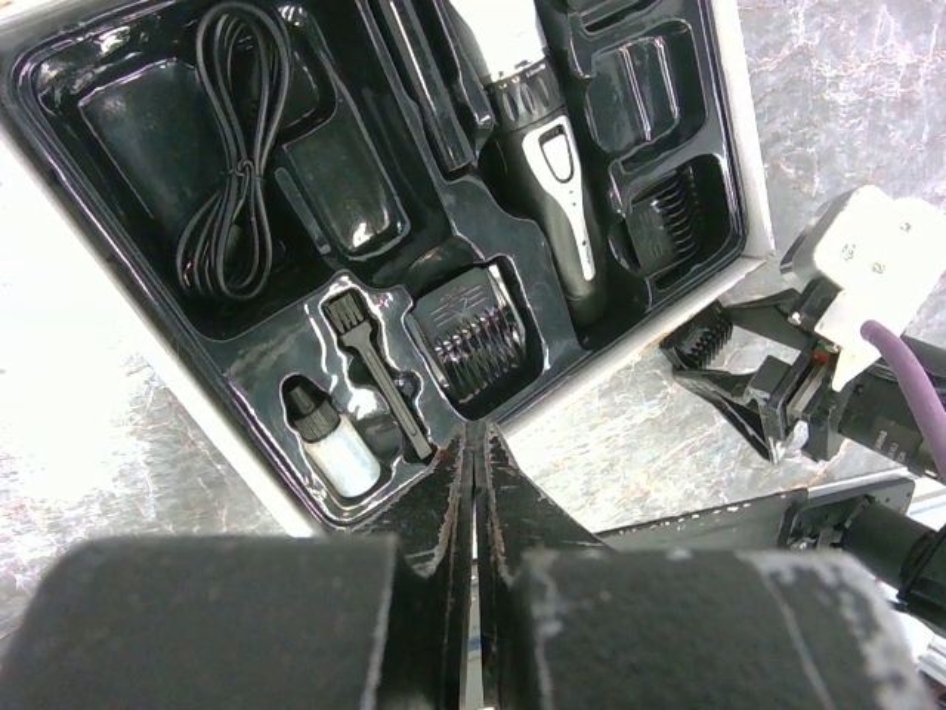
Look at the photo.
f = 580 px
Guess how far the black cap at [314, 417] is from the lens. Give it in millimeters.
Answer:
222mm
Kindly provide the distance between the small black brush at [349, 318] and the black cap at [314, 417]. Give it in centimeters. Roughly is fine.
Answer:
4cm
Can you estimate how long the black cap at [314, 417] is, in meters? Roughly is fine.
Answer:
0.02m
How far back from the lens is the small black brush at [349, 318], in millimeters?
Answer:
219mm
